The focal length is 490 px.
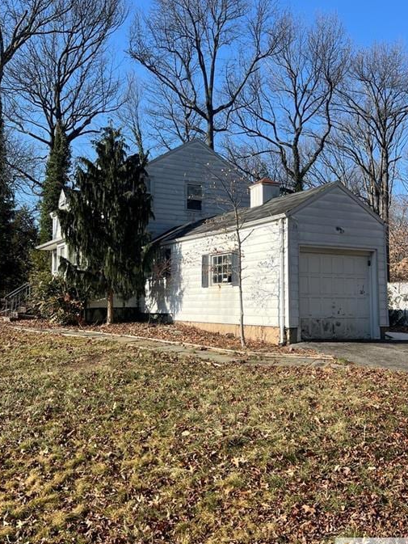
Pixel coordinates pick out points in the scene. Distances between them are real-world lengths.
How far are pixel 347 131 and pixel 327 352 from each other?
2214 centimetres

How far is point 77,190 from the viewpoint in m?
14.7

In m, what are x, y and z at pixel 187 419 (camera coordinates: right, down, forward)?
(-0.20, 1.72, 5.71)

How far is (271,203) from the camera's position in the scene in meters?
13.4

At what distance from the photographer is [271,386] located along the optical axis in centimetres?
681

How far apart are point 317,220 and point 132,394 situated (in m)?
6.59

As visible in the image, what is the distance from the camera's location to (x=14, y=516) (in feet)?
13.6

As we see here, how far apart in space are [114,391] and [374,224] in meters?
8.25

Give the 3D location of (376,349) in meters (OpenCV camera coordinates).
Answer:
(3.51, 1.58, 10.06)

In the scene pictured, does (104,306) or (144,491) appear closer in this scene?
(144,491)

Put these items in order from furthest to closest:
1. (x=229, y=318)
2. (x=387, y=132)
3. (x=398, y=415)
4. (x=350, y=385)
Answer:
(x=387, y=132) > (x=229, y=318) > (x=350, y=385) > (x=398, y=415)

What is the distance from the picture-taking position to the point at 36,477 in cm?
476

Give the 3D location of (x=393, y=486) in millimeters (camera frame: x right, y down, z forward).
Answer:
(1578, 1779, 4134)

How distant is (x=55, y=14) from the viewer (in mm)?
24224

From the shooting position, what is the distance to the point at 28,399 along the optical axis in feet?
22.3

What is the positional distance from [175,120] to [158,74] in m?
2.88

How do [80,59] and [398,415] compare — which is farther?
[80,59]

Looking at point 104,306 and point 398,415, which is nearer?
point 398,415

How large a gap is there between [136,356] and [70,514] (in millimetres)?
4988

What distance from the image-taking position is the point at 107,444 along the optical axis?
17.3 ft

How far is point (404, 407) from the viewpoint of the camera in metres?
5.79

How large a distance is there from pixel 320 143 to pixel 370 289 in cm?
1799

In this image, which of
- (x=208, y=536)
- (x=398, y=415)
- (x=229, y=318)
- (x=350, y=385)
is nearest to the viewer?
(x=208, y=536)
